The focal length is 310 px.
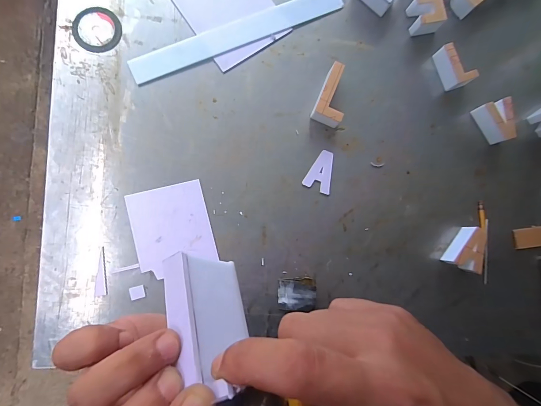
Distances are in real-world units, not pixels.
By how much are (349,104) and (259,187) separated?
0.263m

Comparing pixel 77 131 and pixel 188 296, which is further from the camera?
pixel 77 131

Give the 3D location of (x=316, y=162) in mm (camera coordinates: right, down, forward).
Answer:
(94, -82, 634)

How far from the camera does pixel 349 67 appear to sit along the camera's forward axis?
0.664m

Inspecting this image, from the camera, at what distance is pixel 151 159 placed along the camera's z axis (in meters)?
0.602

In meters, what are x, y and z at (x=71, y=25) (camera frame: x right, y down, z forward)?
(-0.385, -0.344, 0.605)

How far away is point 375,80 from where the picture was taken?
66.4 cm

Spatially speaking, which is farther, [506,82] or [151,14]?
[506,82]

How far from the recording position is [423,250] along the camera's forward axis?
64.0 cm

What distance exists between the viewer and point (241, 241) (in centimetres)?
60.3

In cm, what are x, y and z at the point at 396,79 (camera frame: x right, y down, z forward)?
(27.0, -26.3, 66.8)

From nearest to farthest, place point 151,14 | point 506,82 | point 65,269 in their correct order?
point 65,269, point 151,14, point 506,82

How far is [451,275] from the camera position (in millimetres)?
642

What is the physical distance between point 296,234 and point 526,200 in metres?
0.518

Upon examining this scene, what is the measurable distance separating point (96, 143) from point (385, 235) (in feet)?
1.941

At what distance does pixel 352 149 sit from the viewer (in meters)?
0.645

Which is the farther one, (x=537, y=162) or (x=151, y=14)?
(x=537, y=162)

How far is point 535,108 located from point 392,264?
0.510 metres

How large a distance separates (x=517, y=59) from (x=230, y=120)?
0.745m

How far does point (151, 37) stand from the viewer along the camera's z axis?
622mm

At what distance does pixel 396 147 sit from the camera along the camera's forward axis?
0.658m

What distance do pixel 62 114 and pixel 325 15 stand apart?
0.565 metres

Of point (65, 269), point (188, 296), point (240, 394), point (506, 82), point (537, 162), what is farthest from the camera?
point (506, 82)
